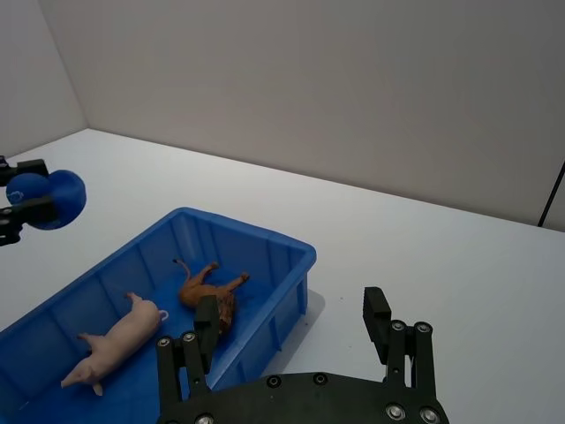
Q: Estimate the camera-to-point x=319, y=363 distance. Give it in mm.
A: I'd estimate 302 mm.
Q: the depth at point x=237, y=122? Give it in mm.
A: Roughly 601 mm from the viewpoint.
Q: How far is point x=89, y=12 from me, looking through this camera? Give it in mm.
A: Roughly 646 mm from the viewpoint.
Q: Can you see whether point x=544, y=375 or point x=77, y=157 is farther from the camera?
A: Point x=77, y=157 sits farther back.
